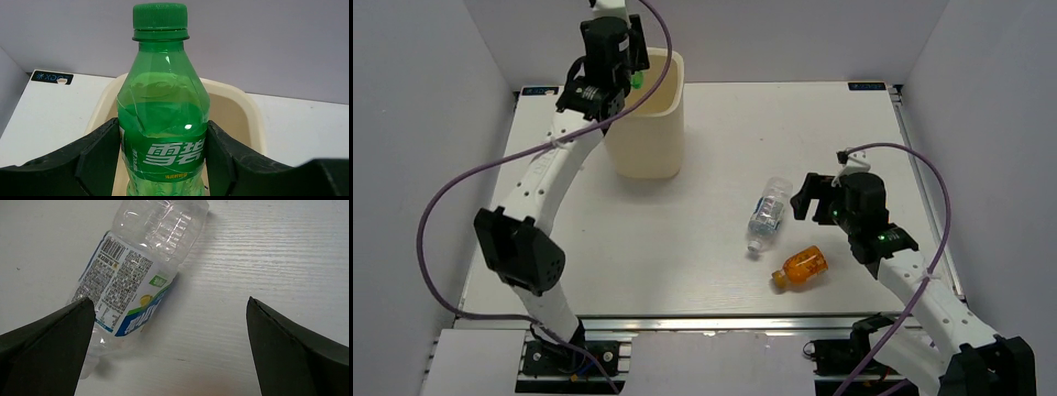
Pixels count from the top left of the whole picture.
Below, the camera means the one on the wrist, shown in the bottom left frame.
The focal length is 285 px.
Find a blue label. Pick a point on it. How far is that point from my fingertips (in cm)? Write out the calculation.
Where the fingertips would meet: at (169, 305), depth: about 14.9 cm
Blue label: at (140, 266), depth: about 22.4 cm
Forward = object depth - fingertip depth = 22.4 - 14.9 = 7.5 cm
Right of the fingertips: about -2.7 cm
Down from the fingertips: about -2.3 cm
Distance = sqrt(forward^2 + right^2 + down^2) = sqrt(7.5^2 + (-2.7)^2 + (-2.3)^2) = 8.3 cm
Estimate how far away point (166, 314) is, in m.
0.278
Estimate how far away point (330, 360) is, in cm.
7.1
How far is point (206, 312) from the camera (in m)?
0.267
